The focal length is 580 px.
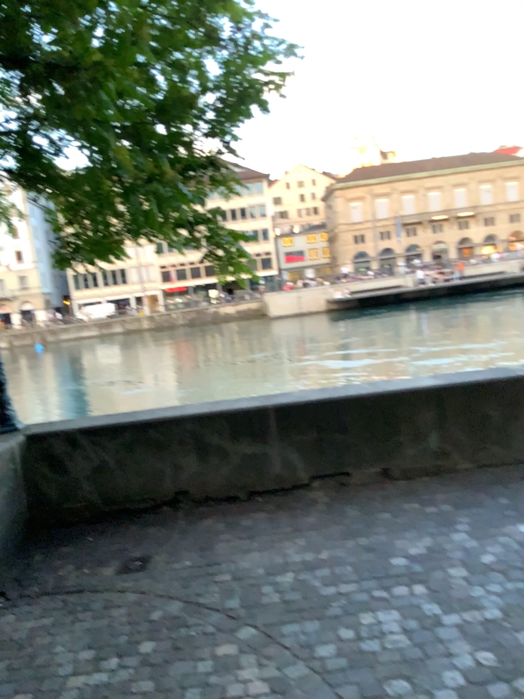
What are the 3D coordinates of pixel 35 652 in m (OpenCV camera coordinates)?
(-1.10, 1.51, 2.81)

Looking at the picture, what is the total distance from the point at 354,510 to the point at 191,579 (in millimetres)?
1266

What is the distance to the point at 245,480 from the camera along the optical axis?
4480 mm

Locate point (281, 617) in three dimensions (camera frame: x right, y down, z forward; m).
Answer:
(0.10, 1.33, 2.80)

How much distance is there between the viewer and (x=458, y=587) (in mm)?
2826

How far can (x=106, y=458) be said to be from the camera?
4.49 m

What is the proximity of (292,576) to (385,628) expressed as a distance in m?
0.72

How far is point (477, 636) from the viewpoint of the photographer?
2.43 meters

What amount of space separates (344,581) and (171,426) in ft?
6.24

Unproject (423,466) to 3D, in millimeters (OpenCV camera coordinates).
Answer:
(1241, 956, 4410)

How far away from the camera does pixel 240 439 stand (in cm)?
444

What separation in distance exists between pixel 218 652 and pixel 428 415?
2.45m

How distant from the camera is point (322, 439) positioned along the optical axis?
4.41 meters

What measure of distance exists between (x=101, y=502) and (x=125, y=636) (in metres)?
1.82

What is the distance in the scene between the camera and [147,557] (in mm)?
3760

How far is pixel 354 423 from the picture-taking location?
4.39 metres

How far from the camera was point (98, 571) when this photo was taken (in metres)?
3.67
